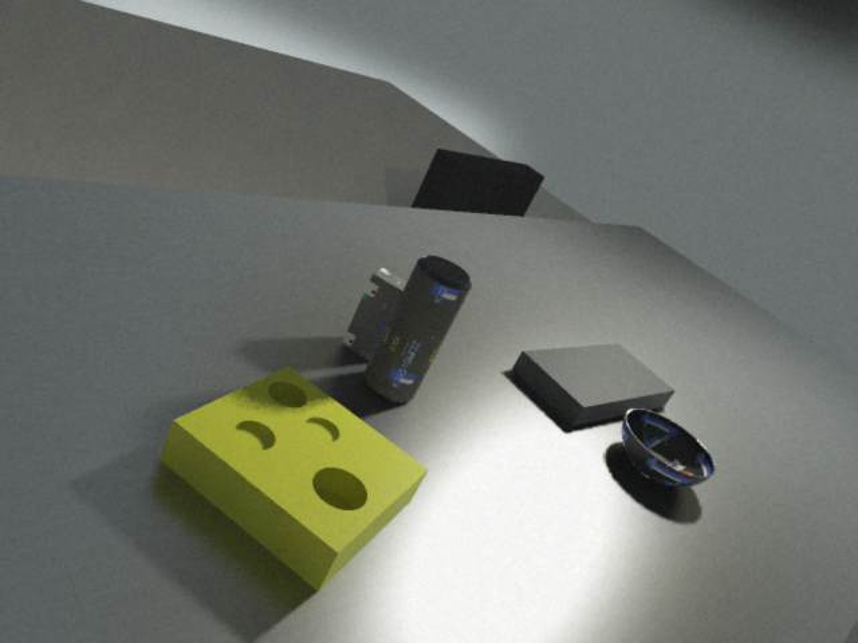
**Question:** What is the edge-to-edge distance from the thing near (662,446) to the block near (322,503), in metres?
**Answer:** 0.283 m

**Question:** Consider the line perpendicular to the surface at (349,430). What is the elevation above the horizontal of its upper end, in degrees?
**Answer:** 90°

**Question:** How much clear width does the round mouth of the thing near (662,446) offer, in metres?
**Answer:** 0.103 m

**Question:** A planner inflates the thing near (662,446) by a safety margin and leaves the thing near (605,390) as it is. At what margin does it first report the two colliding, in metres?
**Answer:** 0.023 m

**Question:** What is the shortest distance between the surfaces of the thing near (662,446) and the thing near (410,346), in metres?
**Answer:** 0.229 m

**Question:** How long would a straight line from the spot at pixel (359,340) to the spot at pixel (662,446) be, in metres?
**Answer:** 0.365 m

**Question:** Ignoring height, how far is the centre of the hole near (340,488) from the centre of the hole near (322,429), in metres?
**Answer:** 0.059 m

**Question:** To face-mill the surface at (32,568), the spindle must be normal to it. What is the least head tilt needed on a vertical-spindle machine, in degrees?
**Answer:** 0°

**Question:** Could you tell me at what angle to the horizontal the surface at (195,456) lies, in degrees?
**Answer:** 90°

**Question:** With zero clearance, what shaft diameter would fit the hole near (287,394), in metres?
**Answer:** 0.031 m

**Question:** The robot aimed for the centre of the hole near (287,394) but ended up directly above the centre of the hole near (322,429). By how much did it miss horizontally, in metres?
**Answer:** 0.042 m

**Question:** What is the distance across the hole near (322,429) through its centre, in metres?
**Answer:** 0.028 m

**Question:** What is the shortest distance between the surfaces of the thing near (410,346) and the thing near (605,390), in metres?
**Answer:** 0.171 m

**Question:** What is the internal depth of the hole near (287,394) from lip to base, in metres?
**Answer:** 0.015 m

